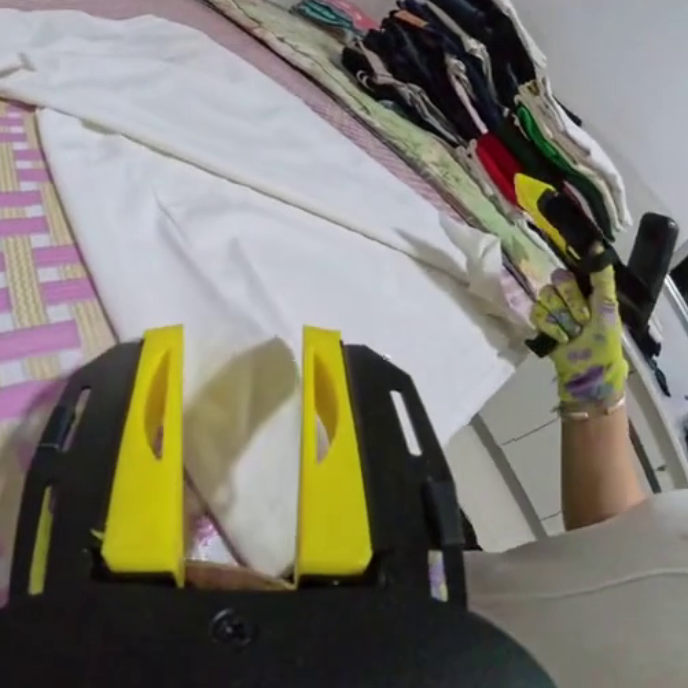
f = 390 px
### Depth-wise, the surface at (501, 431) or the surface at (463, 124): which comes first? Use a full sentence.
Between the surface at (501, 431) and the surface at (463, 124), the one more in the foreground is the surface at (463, 124).

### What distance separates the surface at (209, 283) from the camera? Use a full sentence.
From the viewpoint of this photo, the surface at (209, 283) is 24.2 cm away.

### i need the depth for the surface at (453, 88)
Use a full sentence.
The distance from the camera to the surface at (453, 88) comes out to 96.1 cm.

